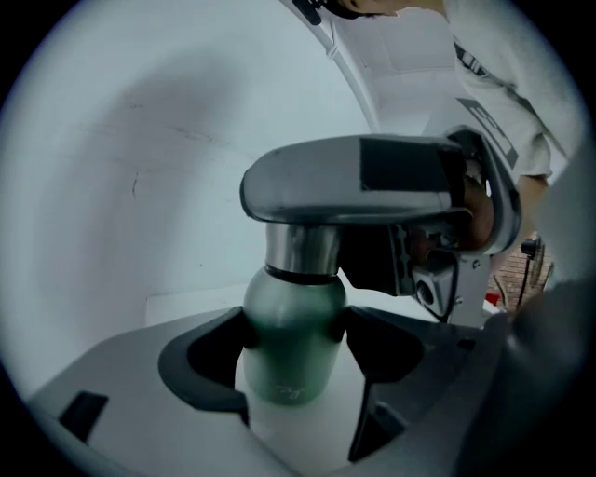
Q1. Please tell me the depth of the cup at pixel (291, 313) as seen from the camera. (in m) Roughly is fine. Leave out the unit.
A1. 0.08

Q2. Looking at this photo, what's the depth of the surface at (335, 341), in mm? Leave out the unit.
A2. 88

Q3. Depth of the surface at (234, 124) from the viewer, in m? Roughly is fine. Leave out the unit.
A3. 0.23

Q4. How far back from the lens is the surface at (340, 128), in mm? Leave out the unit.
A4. 610

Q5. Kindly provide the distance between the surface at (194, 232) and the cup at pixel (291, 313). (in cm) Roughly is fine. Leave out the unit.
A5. 23

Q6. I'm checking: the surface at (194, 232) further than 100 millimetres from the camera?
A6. yes

